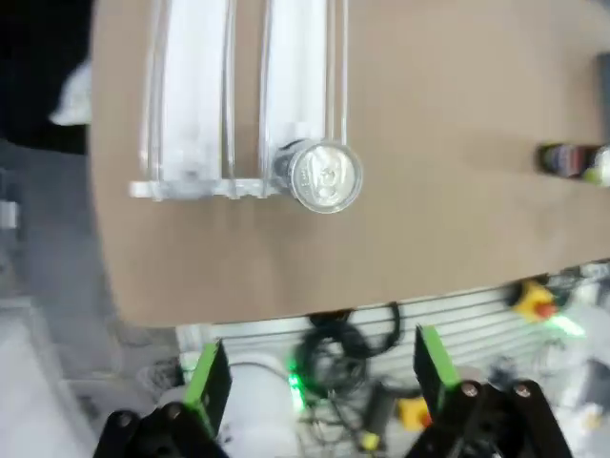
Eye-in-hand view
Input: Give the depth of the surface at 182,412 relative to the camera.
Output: 9.6 centimeters from the camera.
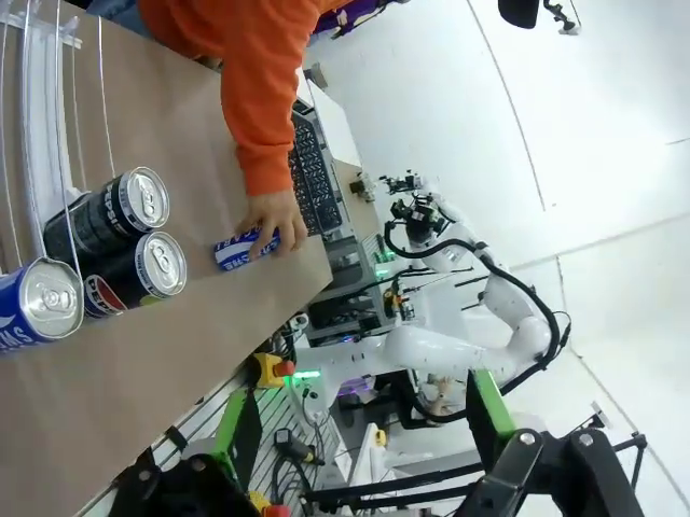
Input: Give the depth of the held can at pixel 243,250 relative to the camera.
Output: 64.5 centimeters from the camera.
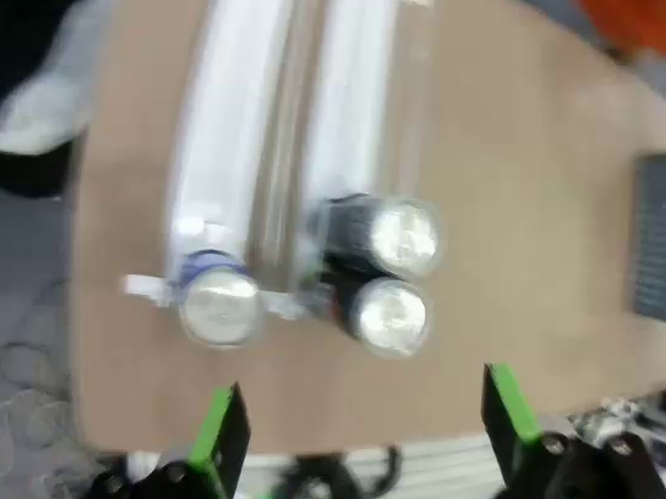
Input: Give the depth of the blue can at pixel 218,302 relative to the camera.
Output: 25.7 centimeters from the camera.
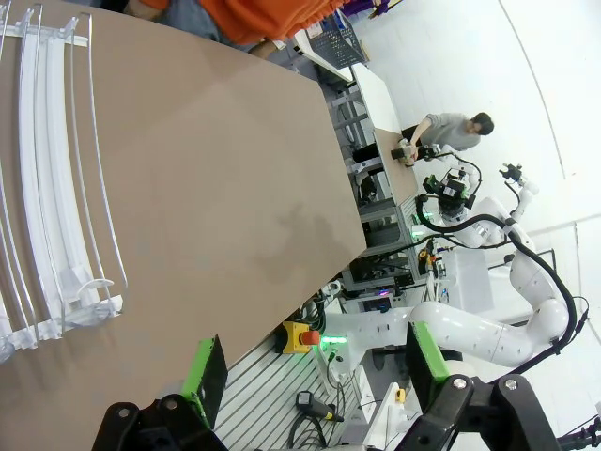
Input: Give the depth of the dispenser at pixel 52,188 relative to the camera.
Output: 30.0 centimeters from the camera.
